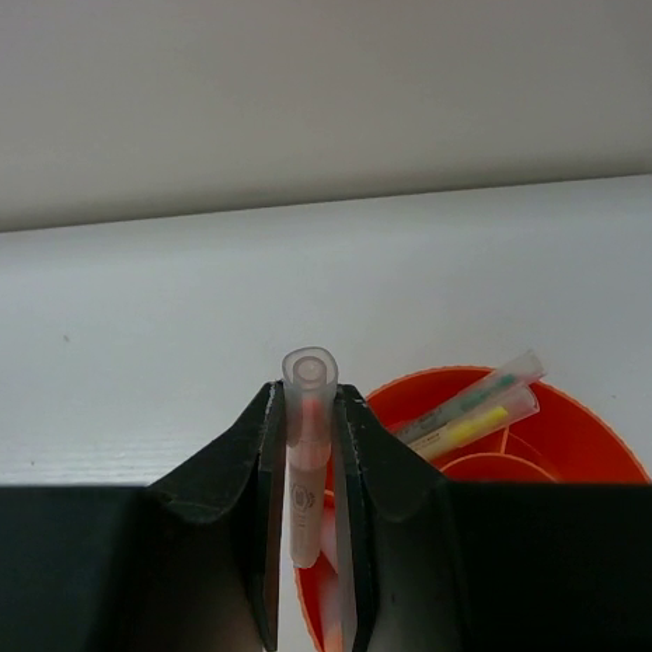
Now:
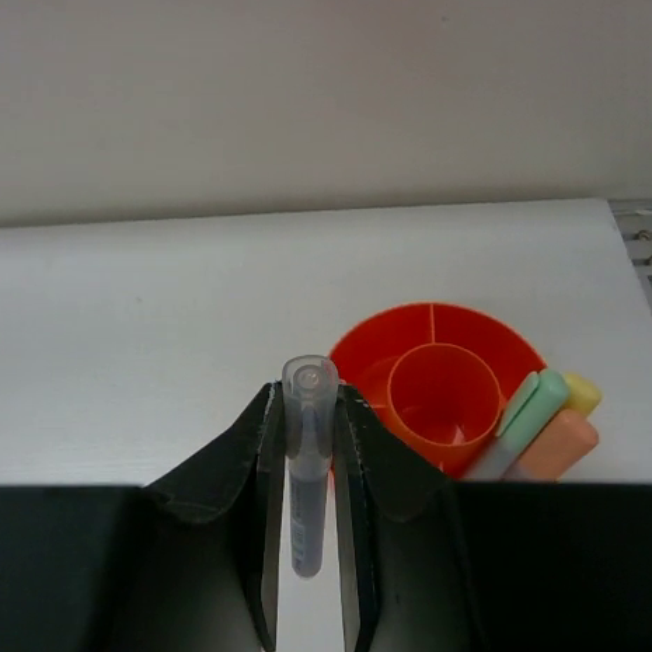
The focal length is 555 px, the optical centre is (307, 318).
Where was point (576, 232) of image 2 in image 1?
[638, 221]
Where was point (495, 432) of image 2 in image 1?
hidden
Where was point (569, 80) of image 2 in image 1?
[651, 13]
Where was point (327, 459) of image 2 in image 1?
moved
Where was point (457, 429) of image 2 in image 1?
hidden
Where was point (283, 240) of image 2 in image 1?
[254, 246]
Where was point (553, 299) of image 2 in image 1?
[614, 317]
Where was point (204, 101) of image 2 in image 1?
[125, 64]
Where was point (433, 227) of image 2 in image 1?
[451, 221]
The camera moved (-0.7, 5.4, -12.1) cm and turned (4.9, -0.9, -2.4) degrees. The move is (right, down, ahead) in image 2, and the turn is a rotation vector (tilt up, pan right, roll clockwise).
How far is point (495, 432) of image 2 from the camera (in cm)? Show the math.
Same point in image 1: hidden, so can't triangulate
Depth ≈ 29.8 cm
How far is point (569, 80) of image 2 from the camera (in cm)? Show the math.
Same point in image 1: (651, 13)
Lens distortion: small
Corrected for the turn = (651, 13) rotated by (-4.9, 0.9, 2.4) degrees = (660, 84)
Disparity in x = 660 − 569 = 91 px
Pixels from centre = 660 − 307 = 353 px
Depth = (focal length × move right − pixels from centre × move ahead) / disparity = (555 × (-0.7) − 353 × (-12.1)) / 91 = (-388.5 − (-4271.3)) / 91 = 3882.8 / 91 = 42.7 cm
